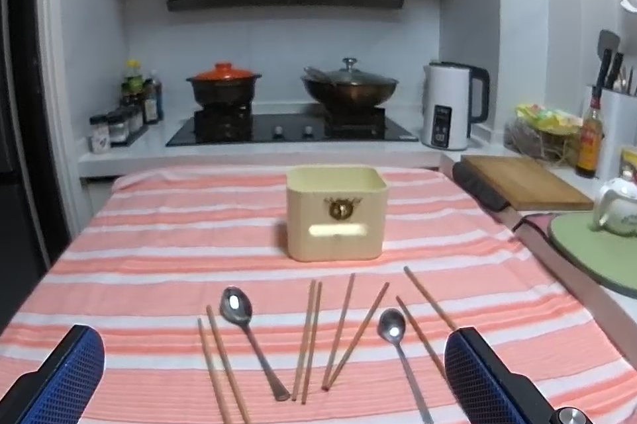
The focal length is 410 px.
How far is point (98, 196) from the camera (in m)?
1.13
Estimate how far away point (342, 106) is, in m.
1.26
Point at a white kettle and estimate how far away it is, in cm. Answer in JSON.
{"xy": [619, 210], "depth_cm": 52.5}
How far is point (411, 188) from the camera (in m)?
0.96
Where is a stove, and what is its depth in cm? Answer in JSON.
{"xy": [210, 126], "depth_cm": 128.2}
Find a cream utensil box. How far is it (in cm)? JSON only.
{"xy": [336, 207], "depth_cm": 63.3}
